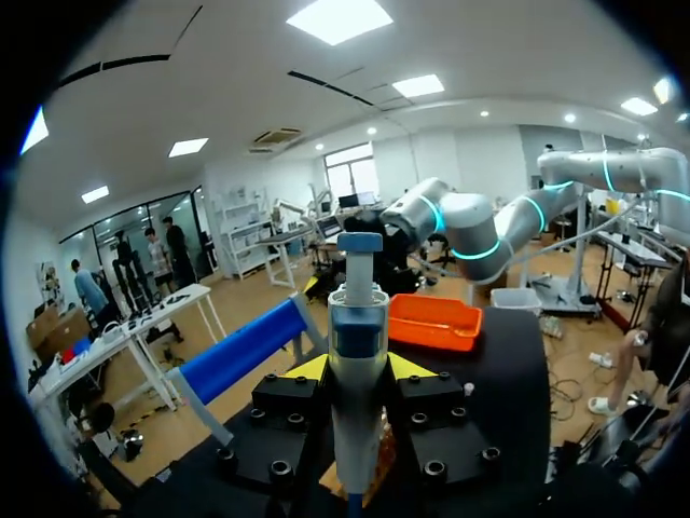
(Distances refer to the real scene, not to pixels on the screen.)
Let me check the distance from point (288, 161) to point (290, 118).
Point (290, 118) lies at a distance from point (288, 161) of about 2.70 m.

I need to know if point (221, 302) is closer than 6.8 m to the camera. (Y/N)
Y

Is point (288, 161) nearer to the camera than point (472, 161), or the other way round?
From the camera's viewpoint, the closer of point (472, 161) and point (288, 161) is point (472, 161).

